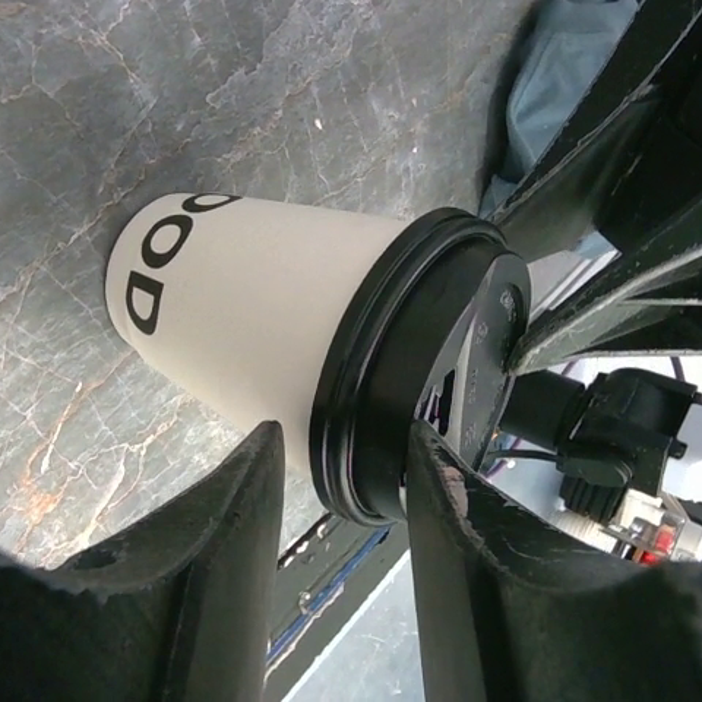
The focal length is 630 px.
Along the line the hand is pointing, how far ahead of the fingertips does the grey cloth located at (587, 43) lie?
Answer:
Something like 299 millimetres.
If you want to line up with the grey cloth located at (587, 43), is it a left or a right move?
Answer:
Right, as far as I can tell.
